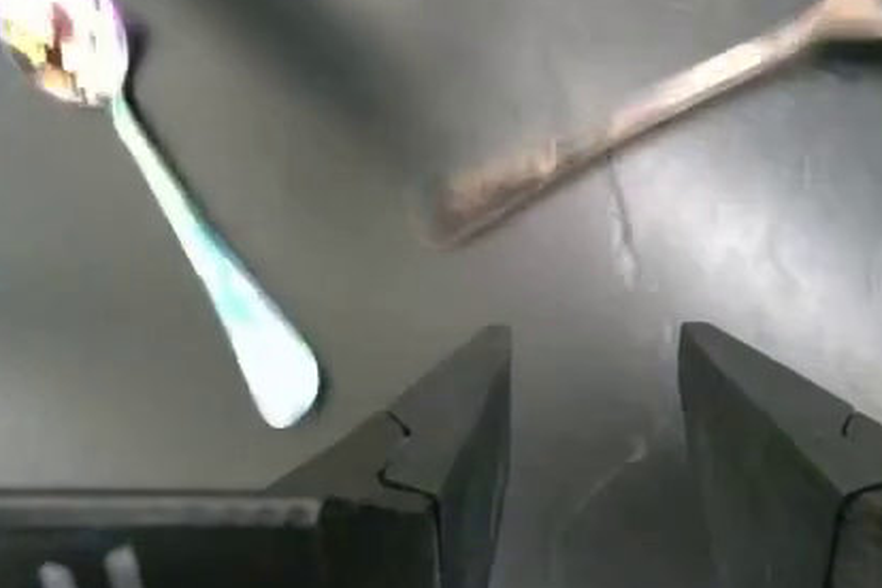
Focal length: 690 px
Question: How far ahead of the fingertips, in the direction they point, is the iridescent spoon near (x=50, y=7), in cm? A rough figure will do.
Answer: 14 cm forward.

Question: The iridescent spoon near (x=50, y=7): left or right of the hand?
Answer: Left, judging by the image.

